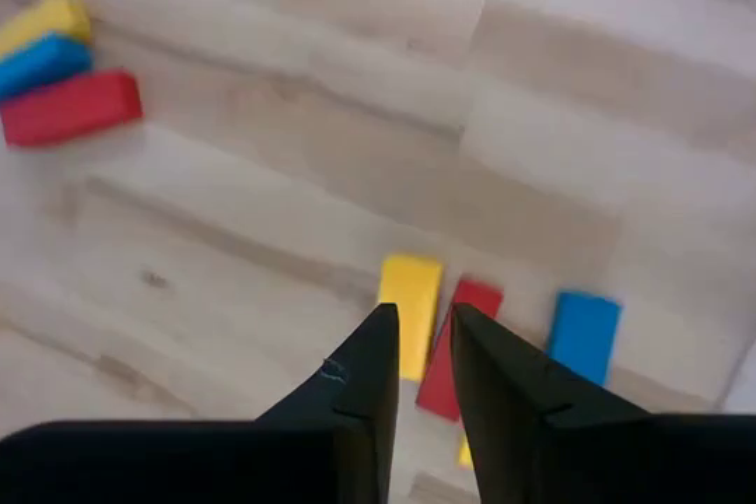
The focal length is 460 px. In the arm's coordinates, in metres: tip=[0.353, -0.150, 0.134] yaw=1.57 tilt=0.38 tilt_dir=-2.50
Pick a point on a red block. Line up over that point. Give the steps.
Red block: pixel (70, 109)
Where the gripper would land: (472, 267)
Error right in the picture ≈ -0.245 m
Error up in the picture ≈ 0.094 m
Picture right, in the arm's axes = (cos(yaw), sin(yaw)) = (cos(1.57), sin(1.57)) = (0.001, 1.000)
Picture up, in the arm's axes = (-sin(yaw), cos(yaw)) = (-1.000, 0.001)
Move = error right × picture right + error up × picture up = -0.245 × (0.001, 1.000) + 0.094 × (-1.000, 0.001) = (-0.094, -0.245) m
Target = tip + move = (0.353, -0.150) + (-0.094, -0.245) = (0.259, -0.395) m
Distance to move = √((-0.094)² + (-0.245)²) = 0.262 m
Lined up to begin with (within 0.02 m)? 0.262 ≥ 0.02, so no
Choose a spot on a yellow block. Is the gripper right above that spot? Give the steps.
Yellow block: pixel (412, 273)
Where the gripper would land: (472, 267)
Error right in the picture ≈ -0.028 m
Error up in the picture ≈ -0.001 m
Picture right, in the arm's axes = (cos(yaw), sin(yaw)) = (cos(1.57), sin(1.57)) = (0.001, 1.000)
Picture up, in the arm's axes = (-sin(yaw), cos(yaw)) = (-1.000, 0.001)
Move = error right × picture right + error up × picture up = -0.028 × (0.001, 1.000) + (-0.001) × (-1.000, 0.001) = (0.001, -0.028) m
Target = tip + move = (0.353, -0.150) + (0.001, -0.028) = (0.354, -0.178) m
Distance to move = √(0.001² + (-0.028)²) = 0.028 m
Lined up (within 0.02 m)? 0.028 ≥ 0.02, so no
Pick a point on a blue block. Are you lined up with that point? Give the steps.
Blue block: pixel (53, 58)
Where the gripper would land: (472, 267)
Error right in the picture ≈ -0.248 m
Error up in the picture ≈ 0.123 m
Picture right, in the arm's axes = (cos(yaw), sin(yaw)) = (cos(1.57), sin(1.57)) = (0.001, 1.000)
Picture up, in the arm's axes = (-sin(yaw), cos(yaw)) = (-1.000, 0.001)
Move = error right × picture right + error up × picture up = -0.248 × (0.001, 1.000) + 0.123 × (-1.000, 0.001) = (-0.123, -0.248) m
Target = tip + move = (0.353, -0.150) + (-0.123, -0.248) = (0.230, -0.398) m
Distance to move = √((-0.123)² + (-0.248)²) = 0.277 m
Lined up (within 0.02 m)? 0.277 ≥ 0.02, so no
